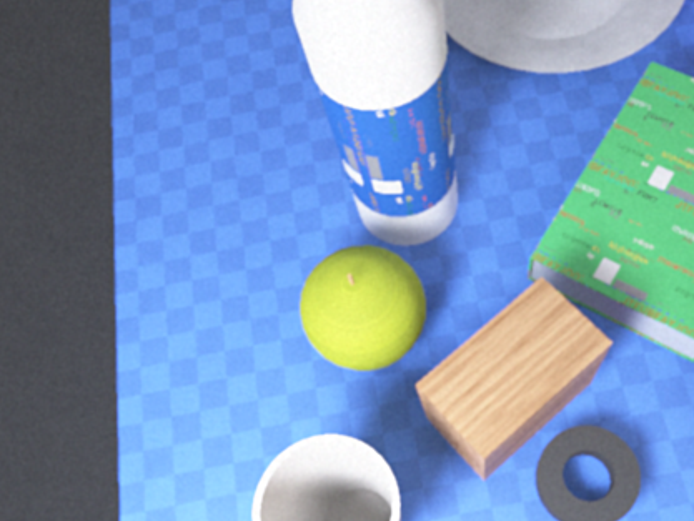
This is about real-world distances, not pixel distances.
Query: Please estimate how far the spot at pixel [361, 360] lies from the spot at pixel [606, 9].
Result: Roughly 0.371 meters
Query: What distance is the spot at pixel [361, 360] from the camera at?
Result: Roughly 0.415 meters
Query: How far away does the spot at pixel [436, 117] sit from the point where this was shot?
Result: Roughly 0.397 meters
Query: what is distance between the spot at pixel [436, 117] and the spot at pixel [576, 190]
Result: Roughly 0.128 meters
